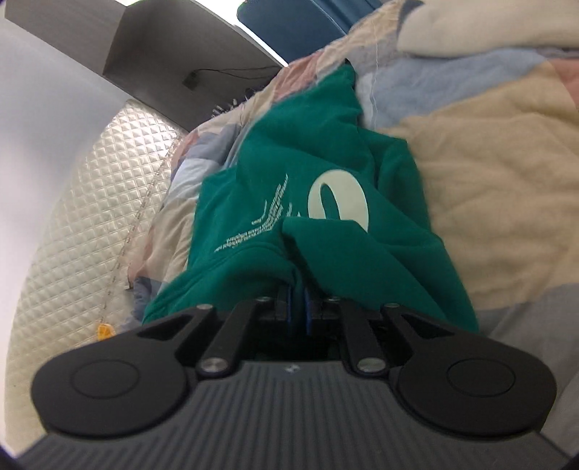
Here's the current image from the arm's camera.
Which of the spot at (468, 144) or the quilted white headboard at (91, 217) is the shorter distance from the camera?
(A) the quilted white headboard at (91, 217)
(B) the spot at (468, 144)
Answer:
B
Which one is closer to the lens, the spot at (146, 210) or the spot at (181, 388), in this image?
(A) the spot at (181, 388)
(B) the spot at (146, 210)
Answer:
A
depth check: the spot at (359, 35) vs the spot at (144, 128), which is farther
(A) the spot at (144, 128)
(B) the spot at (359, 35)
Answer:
A
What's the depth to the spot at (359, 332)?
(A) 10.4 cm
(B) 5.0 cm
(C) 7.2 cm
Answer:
C
